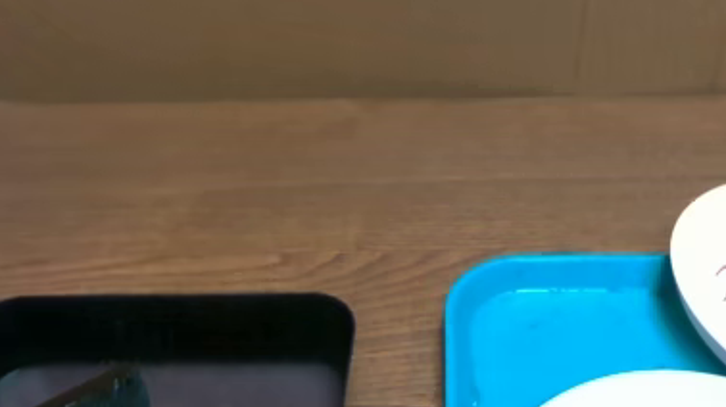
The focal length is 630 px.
Query: Assess if point (363, 68) is at a larger distance from the camera than point (456, 294).
Result: Yes
Query: Estimate depth: point (544, 83). [centimeters]
Result: 59.7
Query: farther from camera: point (634, 52) or point (567, 215)?
Result: point (634, 52)
Query: Point (567, 298) — depth in centimeters?
Result: 34.6
Query: What's the camera's distance to point (304, 396) in centimeters?
Result: 30.7
Query: Estimate the true distance between point (544, 83) and point (634, 52). [centimeters]
Result: 9.1
